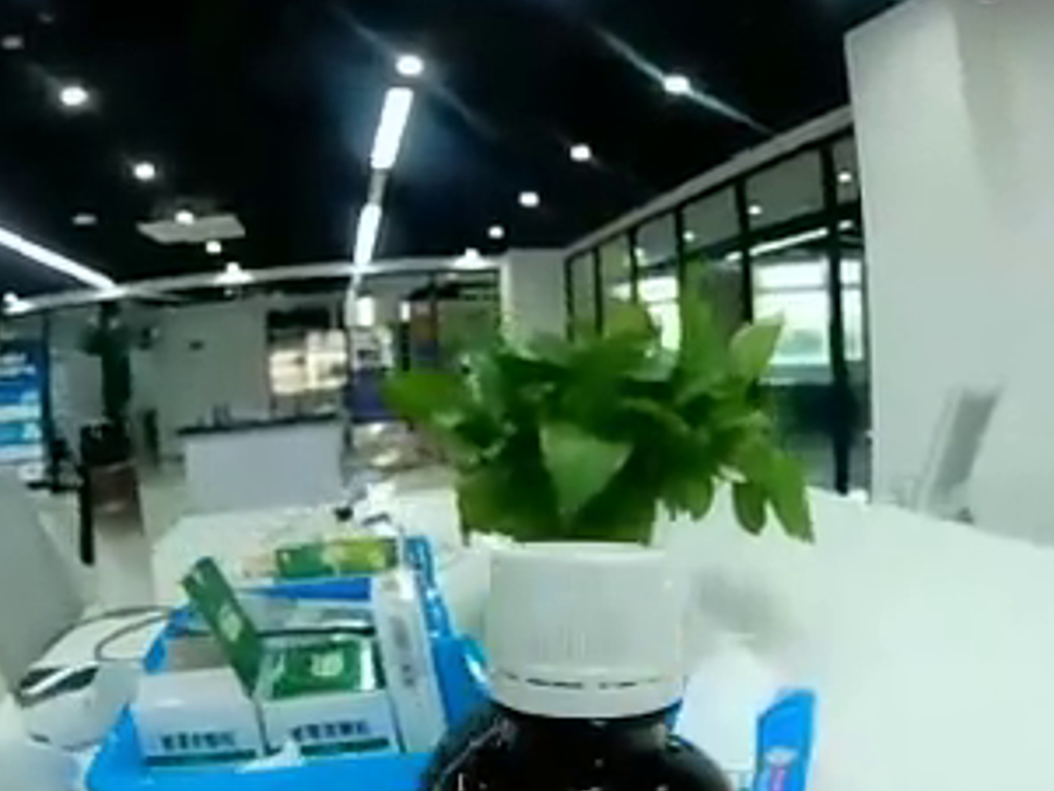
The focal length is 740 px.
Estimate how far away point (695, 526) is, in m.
1.08
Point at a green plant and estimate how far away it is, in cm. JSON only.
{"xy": [569, 435], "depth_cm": 57.4}
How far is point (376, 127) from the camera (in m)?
4.32
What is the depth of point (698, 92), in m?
4.06
